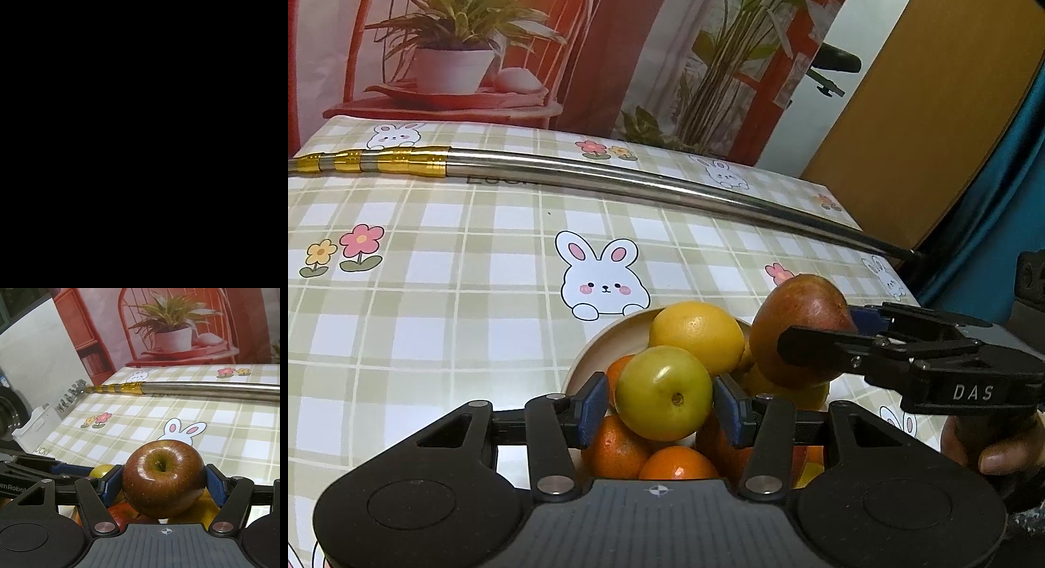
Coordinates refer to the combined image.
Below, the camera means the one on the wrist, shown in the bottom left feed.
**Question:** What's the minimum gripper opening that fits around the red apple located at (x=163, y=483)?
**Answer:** 5.5 centimetres

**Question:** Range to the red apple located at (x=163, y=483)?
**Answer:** 11.7 centimetres

